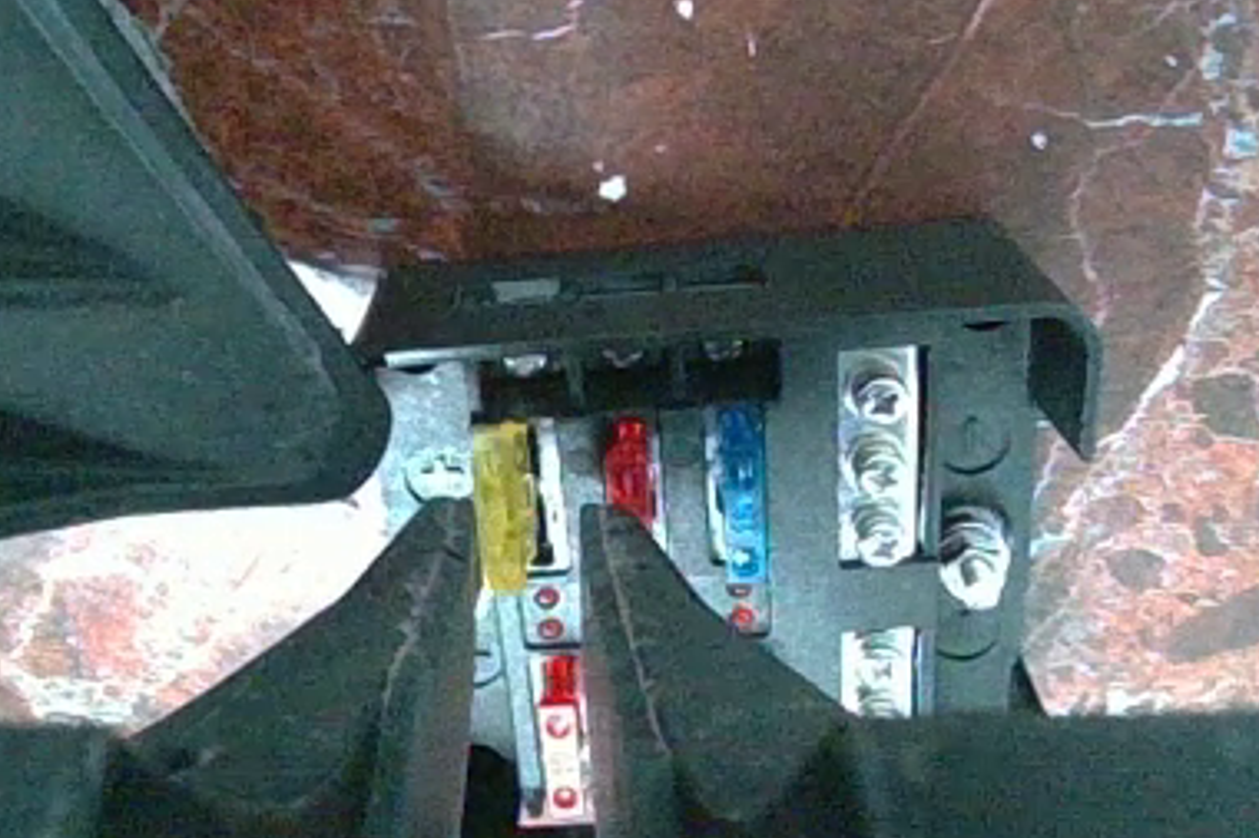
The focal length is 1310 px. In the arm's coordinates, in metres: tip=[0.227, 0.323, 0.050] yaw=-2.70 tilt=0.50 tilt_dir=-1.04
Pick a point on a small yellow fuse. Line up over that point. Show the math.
Small yellow fuse: at (501, 442)
Where the gripper would land: (487, 519)
Error right in the picture ≈ 0.001 m
Error up in the picture ≈ 0.007 m
Picture right, in the arm's axes = (cos(yaw), sin(yaw)) = (cos(-2.70), sin(-2.70)) = (-0.904, -0.427)
Picture up, in the arm's axes = (-sin(yaw), cos(yaw)) = (0.427, -0.904)
Move = error right × picture right + error up × picture up = 0.001 × (-0.904, -0.427) + 0.007 × (0.427, -0.904) = (0.002, -0.007) m
Goal = tip + move = (0.227, 0.323) + (0.002, -0.007) = (0.229, 0.316) m
Length of the move = √(0.002² + (-0.007)²) = 0.007 m
Lined up before the move (within 0.02 m)? 0.007 < 0.02, so yes
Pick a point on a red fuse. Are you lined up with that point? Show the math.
Red fuse: at (627, 471)
Where the gripper would land: (487, 519)
Error right in the picture ≈ 0.016 m
Error up in the picture ≈ 0.003 m
Picture right, in the arm's axes = (cos(yaw), sin(yaw)) = (cos(-2.70), sin(-2.70)) = (-0.904, -0.427)
Picture up, in the arm's axes = (-sin(yaw), cos(yaw)) = (0.427, -0.904)
Move = error right × picture right + error up × picture up = 0.016 × (-0.904, -0.427) + 0.003 × (0.427, -0.904) = (-0.013, -0.010) m
Goal = tip + move = (0.227, 0.323) + (-0.013, -0.010) = (0.214, 0.313) m
Length of the move = √((-0.013)² + (-0.010)²) = 0.016 m
Lined up (within 0.02 m)? 0.016 < 0.02, so yes
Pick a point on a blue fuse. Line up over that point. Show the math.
Blue fuse: at (737, 425)
Where the gripper would land: (487, 519)
Error right in the picture ≈ 0.029 m
Error up in the picture ≈ 0.007 m
Picture right, in the arm's axes = (cos(yaw), sin(yaw)) = (cos(-2.70), sin(-2.70)) = (-0.904, -0.427)
Picture up, in the arm's axes = (-sin(yaw), cos(yaw)) = (0.427, -0.904)
Move = error right × picture right + error up × picture up = 0.029 × (-0.904, -0.427) + 0.007 × (0.427, -0.904) = (-0.023, -0.019) m
Goal = tip + move = (0.227, 0.323) + (-0.023, -0.019) = (0.204, 0.304) m
Length of the move = √((-0.023)² + (-0.019)²) = 0.030 m
Lined up before the move (within 0.02 m)? 0.030 ≥ 0.02, so no
